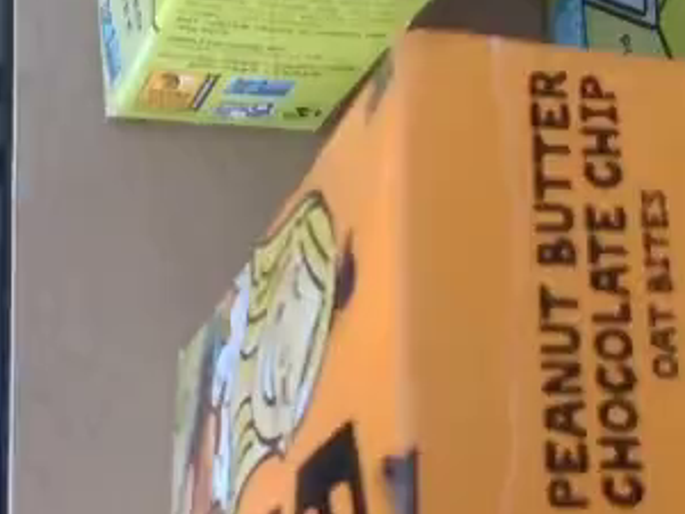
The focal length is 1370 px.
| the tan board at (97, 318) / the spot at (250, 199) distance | 4.3 cm |
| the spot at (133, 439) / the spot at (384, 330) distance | 14.6 cm |
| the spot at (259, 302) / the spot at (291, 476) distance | 4.1 cm |
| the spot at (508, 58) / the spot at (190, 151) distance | 15.7 cm |
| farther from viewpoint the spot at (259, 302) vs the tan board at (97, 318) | the tan board at (97, 318) |
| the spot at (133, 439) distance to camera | 27.7 cm |
